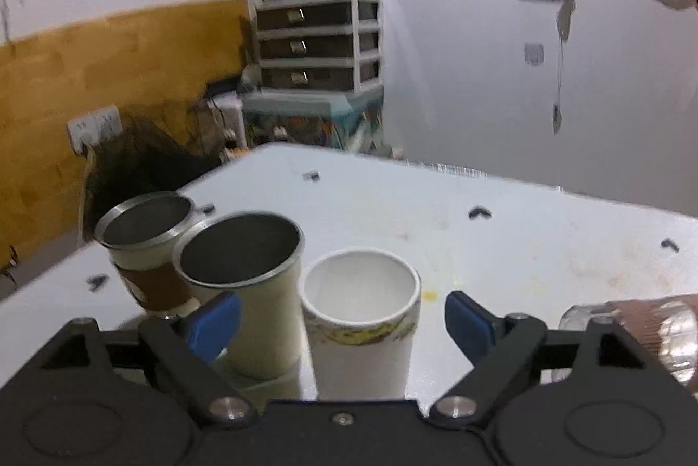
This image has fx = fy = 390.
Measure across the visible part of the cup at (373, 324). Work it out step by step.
Physical size ≈ 5.9 cm
Edge pixels: (305, 324), (417, 324)
Apparent size = 417 - 305 = 112 px
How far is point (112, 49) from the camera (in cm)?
93.5
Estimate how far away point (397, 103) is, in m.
1.24
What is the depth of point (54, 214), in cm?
86.8
